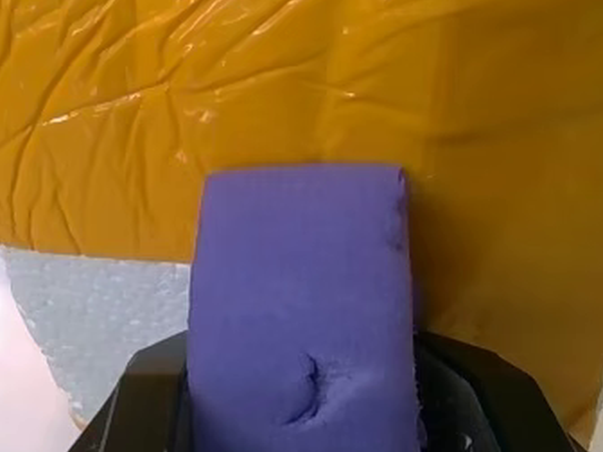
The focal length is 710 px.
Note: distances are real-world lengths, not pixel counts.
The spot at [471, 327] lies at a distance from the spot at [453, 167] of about 26mm.
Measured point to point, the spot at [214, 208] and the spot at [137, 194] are 19mm apart.
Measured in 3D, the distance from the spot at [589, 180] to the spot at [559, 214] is 5mm.
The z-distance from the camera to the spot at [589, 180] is 89mm.
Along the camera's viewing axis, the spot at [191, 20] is 88mm out.
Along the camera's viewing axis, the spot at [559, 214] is 91mm out.
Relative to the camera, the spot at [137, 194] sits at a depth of 100mm.
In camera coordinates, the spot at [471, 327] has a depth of 102mm.
